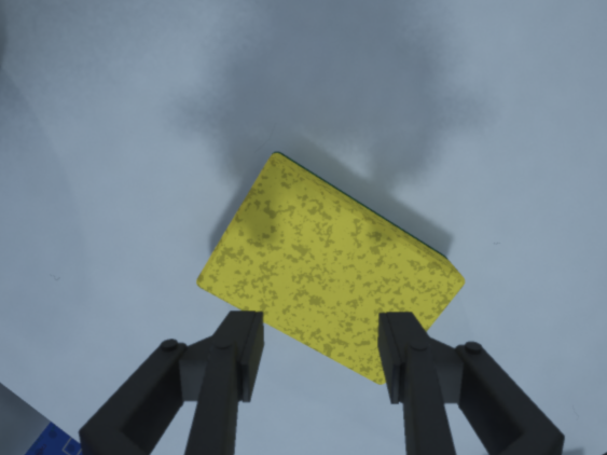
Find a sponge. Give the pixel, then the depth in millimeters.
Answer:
(325, 266), 192 millimeters

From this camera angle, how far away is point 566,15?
18.9 centimetres

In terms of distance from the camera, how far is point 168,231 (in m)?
0.22

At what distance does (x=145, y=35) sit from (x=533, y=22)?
17.2cm

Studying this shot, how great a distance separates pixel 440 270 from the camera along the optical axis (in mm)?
192

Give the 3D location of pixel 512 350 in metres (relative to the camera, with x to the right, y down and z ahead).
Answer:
(0.119, 0.070, 0.238)

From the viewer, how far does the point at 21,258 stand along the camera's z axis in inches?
8.88

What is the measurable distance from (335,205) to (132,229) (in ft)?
0.35

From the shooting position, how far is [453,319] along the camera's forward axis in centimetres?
23.3

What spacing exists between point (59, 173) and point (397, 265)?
167 millimetres

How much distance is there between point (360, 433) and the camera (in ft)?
0.84

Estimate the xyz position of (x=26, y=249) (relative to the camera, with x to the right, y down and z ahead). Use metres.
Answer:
(-0.141, 0.012, 0.224)

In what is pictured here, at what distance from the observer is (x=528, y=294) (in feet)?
0.75

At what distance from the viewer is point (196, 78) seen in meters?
0.20

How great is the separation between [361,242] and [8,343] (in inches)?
7.98
